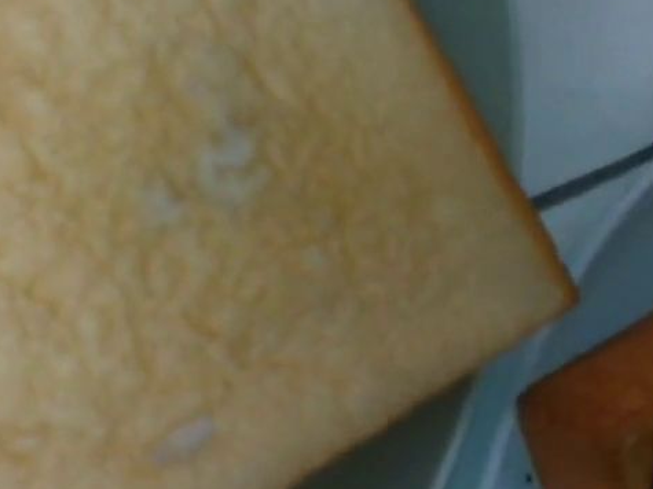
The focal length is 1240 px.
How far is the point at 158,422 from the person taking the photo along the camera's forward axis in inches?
4.22

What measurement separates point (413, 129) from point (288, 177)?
1.5cm

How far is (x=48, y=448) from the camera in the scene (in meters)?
0.10

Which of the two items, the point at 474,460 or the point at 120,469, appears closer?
the point at 120,469

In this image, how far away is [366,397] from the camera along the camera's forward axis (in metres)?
0.12

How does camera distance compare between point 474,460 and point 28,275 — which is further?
point 474,460

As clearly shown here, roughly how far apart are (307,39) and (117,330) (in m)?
0.03

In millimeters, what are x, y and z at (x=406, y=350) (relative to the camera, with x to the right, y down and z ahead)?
(8, 10, 119)

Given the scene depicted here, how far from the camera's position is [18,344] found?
0.10 meters

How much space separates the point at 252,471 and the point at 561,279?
3.9cm

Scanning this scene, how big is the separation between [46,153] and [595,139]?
0.10 metres

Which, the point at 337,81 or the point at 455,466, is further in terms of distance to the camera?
the point at 455,466

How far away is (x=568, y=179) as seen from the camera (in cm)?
17.5

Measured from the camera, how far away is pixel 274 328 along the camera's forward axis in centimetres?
11.3

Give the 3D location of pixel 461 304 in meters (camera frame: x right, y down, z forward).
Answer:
(0.013, 0.006, 0.122)

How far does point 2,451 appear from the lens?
10.1cm

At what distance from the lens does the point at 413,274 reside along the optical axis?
0.12 metres

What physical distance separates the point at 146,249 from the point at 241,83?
0.02m

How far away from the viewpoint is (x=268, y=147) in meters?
0.11

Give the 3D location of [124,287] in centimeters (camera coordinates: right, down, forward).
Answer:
(-1.7, 0.4, 10.7)

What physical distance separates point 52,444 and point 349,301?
0.03 metres
